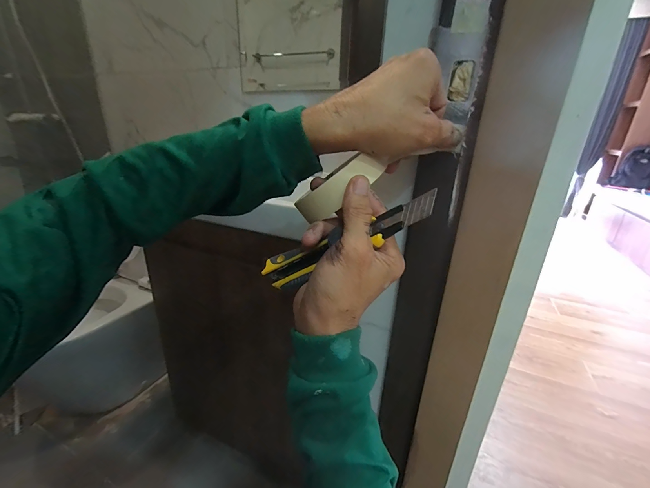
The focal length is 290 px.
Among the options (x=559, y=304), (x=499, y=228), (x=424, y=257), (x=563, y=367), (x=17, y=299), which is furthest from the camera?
(x=559, y=304)

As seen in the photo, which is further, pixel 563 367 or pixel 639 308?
pixel 639 308

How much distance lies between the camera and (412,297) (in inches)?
14.54

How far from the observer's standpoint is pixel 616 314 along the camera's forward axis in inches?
67.19

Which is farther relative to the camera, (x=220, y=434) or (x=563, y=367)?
(x=563, y=367)

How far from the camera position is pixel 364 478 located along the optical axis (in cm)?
20.5

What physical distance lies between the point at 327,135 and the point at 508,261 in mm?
214

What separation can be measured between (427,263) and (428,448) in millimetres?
269

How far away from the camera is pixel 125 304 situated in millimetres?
1032

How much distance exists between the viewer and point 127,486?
86.3 centimetres

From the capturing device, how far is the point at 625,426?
42.16 inches

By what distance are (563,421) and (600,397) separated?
282 mm

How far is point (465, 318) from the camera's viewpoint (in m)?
0.317

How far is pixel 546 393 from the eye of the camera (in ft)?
3.923

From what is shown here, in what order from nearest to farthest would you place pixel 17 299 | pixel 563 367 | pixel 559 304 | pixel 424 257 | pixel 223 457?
pixel 17 299 → pixel 424 257 → pixel 223 457 → pixel 563 367 → pixel 559 304

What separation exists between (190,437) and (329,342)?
1047mm

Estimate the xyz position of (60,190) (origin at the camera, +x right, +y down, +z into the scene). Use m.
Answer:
(-0.215, -0.043, 0.239)

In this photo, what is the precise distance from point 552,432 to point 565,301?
3.468 ft

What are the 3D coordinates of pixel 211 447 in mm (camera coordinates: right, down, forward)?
(-369, 665, 955)

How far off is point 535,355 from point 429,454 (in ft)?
4.437

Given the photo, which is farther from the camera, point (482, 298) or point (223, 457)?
point (223, 457)

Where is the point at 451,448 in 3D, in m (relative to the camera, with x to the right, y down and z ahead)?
(0.168, 0.271, 0.389)

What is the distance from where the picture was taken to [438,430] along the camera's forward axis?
1.272ft
